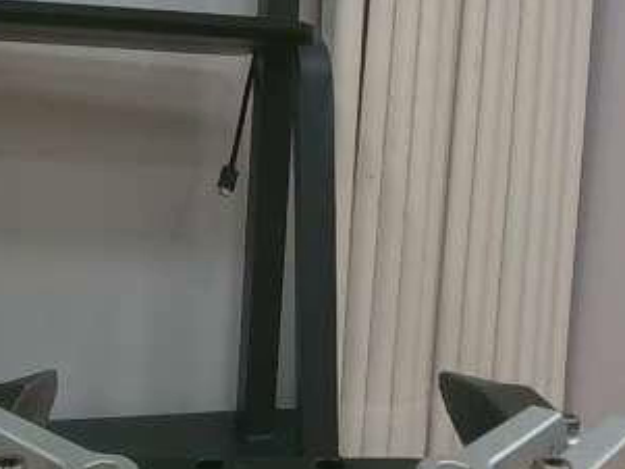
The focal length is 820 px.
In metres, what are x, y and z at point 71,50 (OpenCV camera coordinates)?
(-0.304, -0.232, 0.991)

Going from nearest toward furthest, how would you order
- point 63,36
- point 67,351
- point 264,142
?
point 63,36
point 264,142
point 67,351

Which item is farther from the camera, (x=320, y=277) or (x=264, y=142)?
(x=264, y=142)

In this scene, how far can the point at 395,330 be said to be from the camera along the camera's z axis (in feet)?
3.52

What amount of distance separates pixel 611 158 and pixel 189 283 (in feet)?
1.94

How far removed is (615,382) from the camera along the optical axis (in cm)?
114.4

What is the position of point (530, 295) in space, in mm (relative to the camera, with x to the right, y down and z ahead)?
(291, 82, 1150)

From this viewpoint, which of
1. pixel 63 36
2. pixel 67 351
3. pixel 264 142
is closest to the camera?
pixel 63 36

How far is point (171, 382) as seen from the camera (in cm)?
112.8

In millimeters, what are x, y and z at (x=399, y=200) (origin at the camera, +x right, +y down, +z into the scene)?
(107, -44, 1047)

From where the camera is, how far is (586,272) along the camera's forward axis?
3.870 feet

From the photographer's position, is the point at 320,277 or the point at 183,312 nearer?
the point at 320,277

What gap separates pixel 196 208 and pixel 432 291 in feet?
1.09

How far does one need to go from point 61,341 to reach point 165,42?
0.44 m

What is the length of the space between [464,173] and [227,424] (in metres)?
0.45

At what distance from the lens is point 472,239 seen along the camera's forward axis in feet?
3.60

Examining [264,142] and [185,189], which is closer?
[264,142]

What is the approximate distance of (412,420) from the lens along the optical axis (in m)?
1.11

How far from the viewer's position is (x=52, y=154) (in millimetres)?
1006

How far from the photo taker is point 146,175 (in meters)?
1.06

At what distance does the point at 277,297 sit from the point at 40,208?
0.32 metres

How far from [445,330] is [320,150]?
1.218 feet

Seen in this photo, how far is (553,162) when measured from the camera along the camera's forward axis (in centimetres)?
112.9
